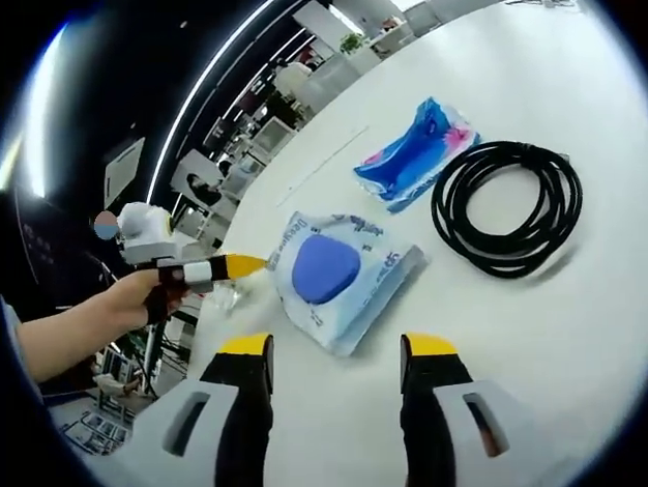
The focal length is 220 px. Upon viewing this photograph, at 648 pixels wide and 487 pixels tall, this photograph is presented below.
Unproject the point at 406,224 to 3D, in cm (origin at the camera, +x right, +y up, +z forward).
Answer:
(7.5, 1.7, 19.0)

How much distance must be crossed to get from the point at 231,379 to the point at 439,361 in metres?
0.084

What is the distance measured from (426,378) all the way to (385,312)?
9.7 cm

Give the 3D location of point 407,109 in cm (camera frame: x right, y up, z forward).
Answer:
(13.8, 22.5, 29.8)

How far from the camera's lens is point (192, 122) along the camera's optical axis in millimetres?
4191

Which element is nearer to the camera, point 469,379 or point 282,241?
point 469,379

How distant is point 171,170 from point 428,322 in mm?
6220

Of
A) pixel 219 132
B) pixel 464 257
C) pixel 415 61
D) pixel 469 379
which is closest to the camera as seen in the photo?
pixel 469 379

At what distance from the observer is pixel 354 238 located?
8.80 inches

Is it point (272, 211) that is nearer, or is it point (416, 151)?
point (416, 151)

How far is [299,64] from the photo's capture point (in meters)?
1.988

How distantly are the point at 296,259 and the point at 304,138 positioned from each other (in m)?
0.624

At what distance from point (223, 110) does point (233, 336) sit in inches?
235.71

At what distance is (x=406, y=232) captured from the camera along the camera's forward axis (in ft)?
0.607

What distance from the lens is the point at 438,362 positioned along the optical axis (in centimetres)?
7.2

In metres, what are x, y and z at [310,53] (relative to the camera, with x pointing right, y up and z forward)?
(-0.409, 4.818, 3.982)

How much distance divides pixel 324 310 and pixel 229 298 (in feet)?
0.965

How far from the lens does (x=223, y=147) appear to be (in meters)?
3.239

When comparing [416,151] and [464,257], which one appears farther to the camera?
[416,151]

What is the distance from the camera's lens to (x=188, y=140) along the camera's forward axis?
14.994ft

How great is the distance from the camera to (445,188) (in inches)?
6.74

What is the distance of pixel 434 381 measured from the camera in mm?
61

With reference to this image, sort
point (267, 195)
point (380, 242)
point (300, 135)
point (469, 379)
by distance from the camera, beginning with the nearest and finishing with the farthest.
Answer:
point (469, 379)
point (380, 242)
point (267, 195)
point (300, 135)
